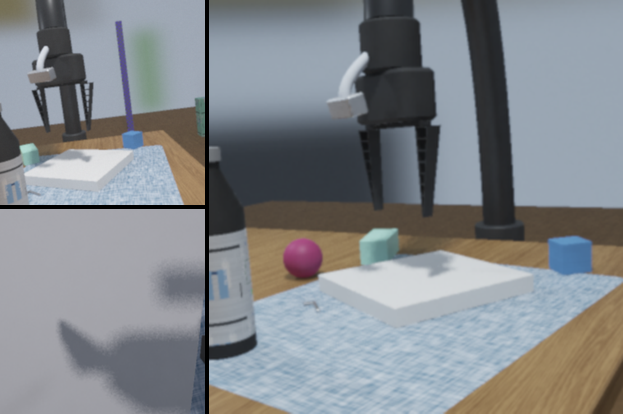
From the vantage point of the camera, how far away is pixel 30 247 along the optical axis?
0.633 feet

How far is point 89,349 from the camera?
222mm

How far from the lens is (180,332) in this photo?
218mm

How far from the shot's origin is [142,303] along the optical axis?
209mm

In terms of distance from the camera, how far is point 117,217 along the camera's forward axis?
0.187 meters

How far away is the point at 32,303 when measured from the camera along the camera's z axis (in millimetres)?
208

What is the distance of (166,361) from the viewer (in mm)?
226

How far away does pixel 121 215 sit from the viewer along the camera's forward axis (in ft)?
0.611
